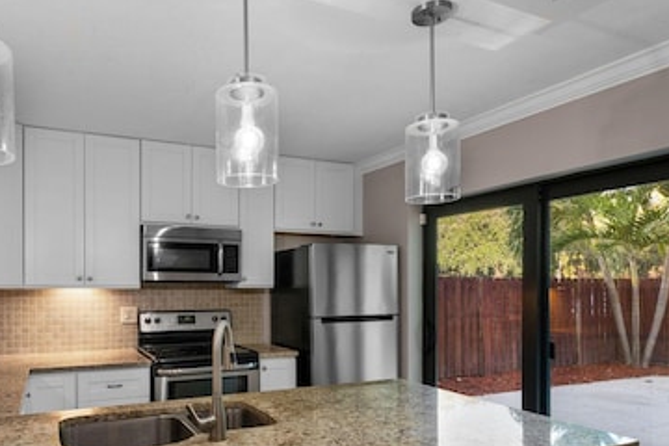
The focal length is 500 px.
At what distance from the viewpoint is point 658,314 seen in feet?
9.03

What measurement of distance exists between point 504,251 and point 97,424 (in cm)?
273

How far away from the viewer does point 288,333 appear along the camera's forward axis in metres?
3.75

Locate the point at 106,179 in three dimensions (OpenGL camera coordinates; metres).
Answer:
(-1.57, 0.30, -3.24)

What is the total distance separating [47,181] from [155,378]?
4.85 ft

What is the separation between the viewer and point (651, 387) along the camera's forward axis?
2.77 m

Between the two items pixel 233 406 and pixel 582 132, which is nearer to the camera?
pixel 233 406

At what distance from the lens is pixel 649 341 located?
2775 millimetres

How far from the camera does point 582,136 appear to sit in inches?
114

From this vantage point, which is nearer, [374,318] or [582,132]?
[582,132]

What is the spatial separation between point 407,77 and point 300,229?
5.54 ft

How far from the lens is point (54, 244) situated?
301cm

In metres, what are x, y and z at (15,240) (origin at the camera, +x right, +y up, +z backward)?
(-2.05, -0.10, -2.88)

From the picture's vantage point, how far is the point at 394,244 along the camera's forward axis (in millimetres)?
4013

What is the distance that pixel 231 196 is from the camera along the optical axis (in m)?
3.71

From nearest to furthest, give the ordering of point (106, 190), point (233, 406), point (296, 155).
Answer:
point (233, 406)
point (106, 190)
point (296, 155)

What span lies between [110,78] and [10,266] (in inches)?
55.6

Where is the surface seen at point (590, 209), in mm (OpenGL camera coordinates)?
(1346, 48, -3065)

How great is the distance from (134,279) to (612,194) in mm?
2870

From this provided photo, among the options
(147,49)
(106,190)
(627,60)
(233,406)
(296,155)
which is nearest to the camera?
(233,406)

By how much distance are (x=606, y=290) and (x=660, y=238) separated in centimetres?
37

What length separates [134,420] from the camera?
159 cm

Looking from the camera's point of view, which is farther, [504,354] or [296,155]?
[296,155]
